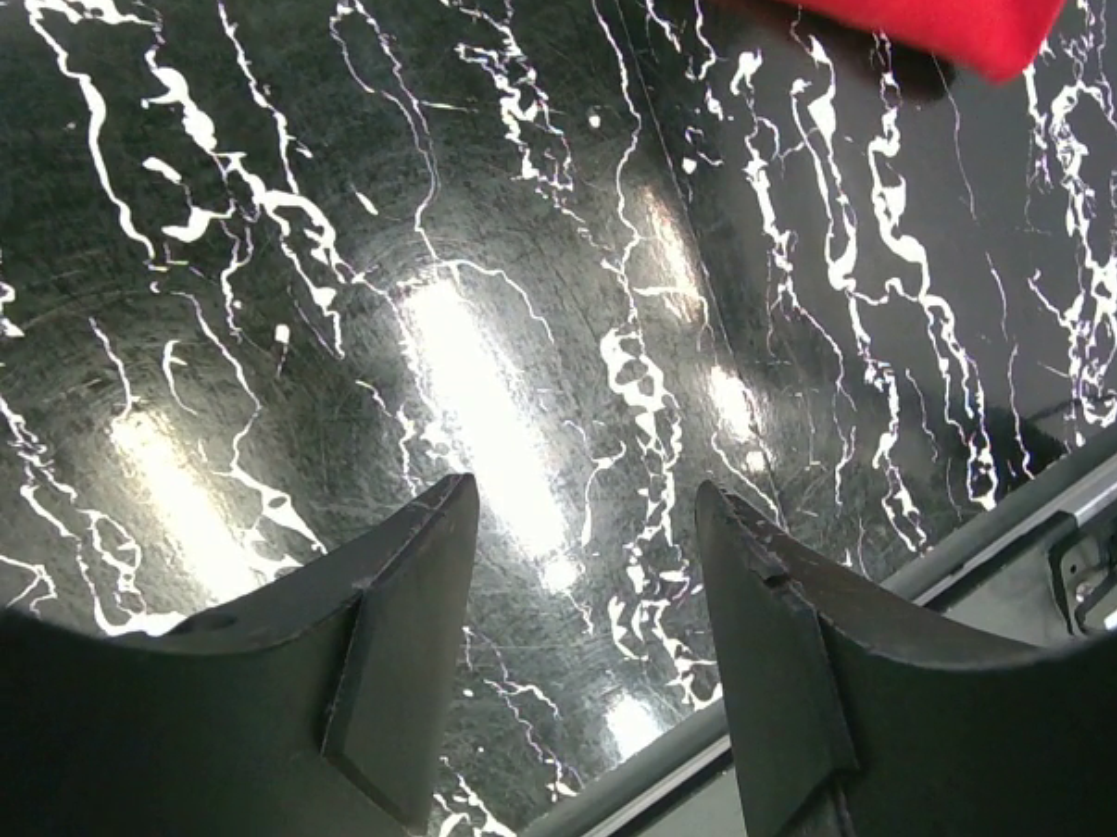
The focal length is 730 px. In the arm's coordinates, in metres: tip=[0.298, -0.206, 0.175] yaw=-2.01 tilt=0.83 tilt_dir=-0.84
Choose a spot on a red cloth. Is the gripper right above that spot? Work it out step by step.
Red cloth: at (982, 8)
Spot straight below the gripper: (432, 405)
Gap right in the picture ≈ 0.246 m
Gap up in the picture ≈ 0.183 m
Picture right, in the arm's axes = (cos(yaw), sin(yaw)) = (cos(-2.01), sin(-2.01)) = (-0.425, -0.905)
Picture up, in the arm's axes = (-sin(yaw), cos(yaw)) = (0.905, -0.425)
Move = gap right * picture right + gap up * picture up = 0.246 * (-0.425, -0.905) + 0.183 * (0.905, -0.425) = (0.061, -0.300) m
New position = tip + move = (0.298, -0.206) + (0.061, -0.300) = (0.359, -0.506) m
Distance to move = sqrt(0.061^2 + (-0.300)^2) = 0.306 m
Lined up (within 0.02 m)? 0.306 >= 0.02, so no
